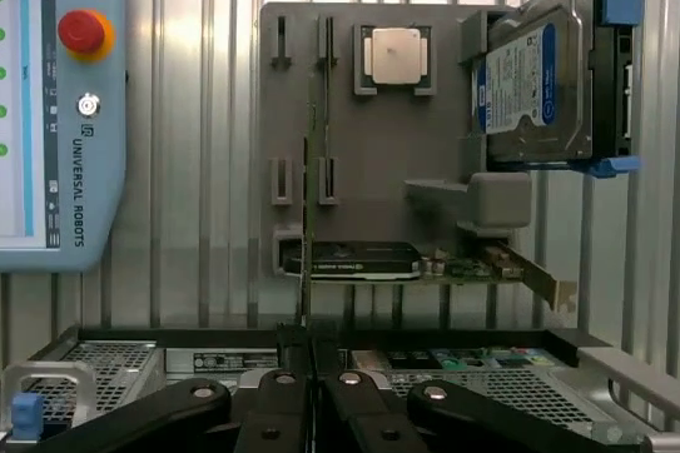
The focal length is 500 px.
With 12 o'clock as straight ahead, which is closer to the direction of the grey holder near (77, 373) for a viewer at the camera looking where it looks: 3 o'clock or 9 o'clock?
Answer:
9 o'clock
Which side edge of the image, left or right, would the red button near (82, 33) reach first if pushed sideways along the shortest route out?
Answer:
Left
